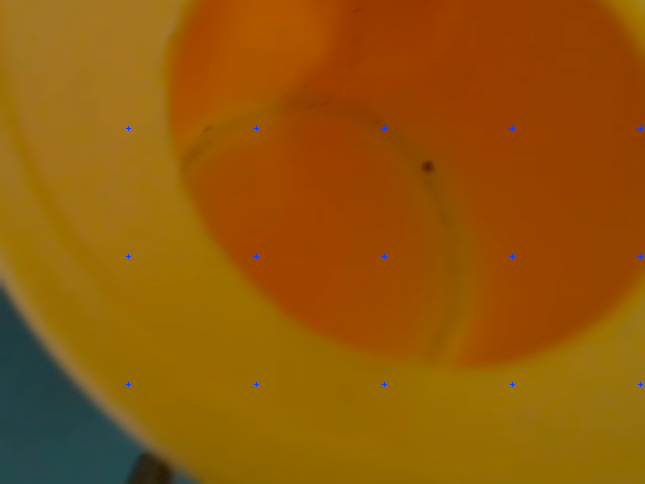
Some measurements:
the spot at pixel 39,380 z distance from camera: 397 millimetres
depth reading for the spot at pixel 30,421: 418 millimetres
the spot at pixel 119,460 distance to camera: 390 millimetres
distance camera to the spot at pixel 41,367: 391 millimetres
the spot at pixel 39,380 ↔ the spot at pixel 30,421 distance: 45 millimetres
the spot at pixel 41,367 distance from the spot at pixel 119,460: 87 millimetres
